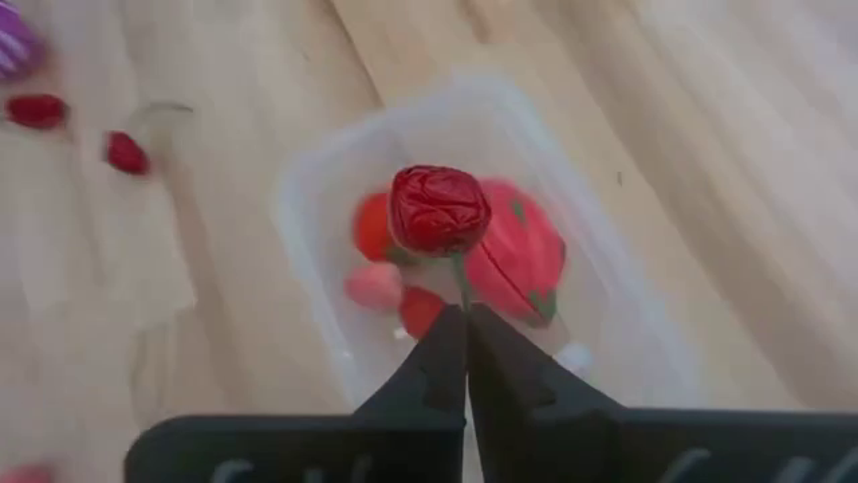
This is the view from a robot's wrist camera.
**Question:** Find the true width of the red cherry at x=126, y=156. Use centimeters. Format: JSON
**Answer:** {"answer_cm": 1.9}

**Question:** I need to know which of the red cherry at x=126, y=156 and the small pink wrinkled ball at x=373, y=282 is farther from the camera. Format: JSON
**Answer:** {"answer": "red cherry"}

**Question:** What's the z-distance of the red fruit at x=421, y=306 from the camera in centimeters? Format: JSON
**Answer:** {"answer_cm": 19.9}

